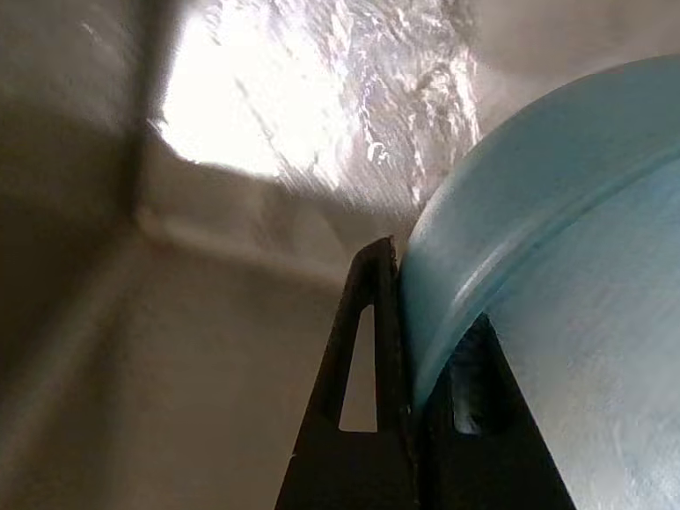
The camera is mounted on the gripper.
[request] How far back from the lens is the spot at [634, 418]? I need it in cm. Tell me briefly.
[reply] Around 14.7 cm.
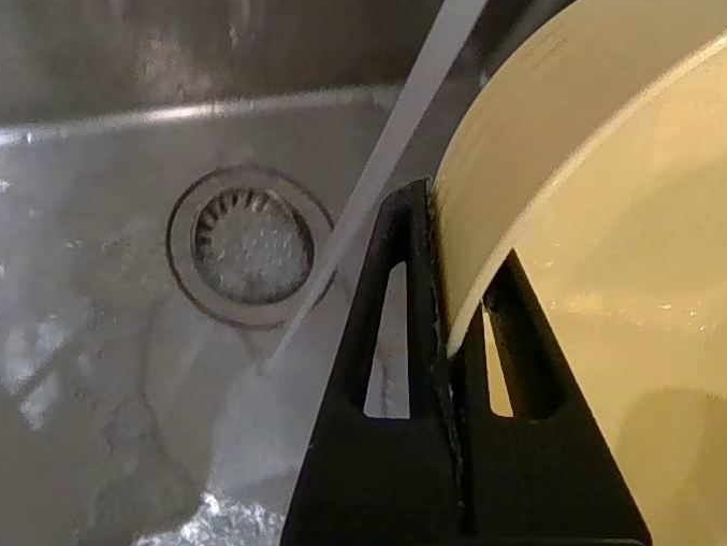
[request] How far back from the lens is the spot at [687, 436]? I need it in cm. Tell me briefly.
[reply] Around 16.1 cm.
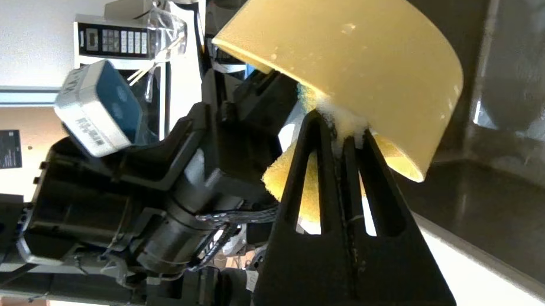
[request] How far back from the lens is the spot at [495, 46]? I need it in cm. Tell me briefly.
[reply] Around 48.2 cm.
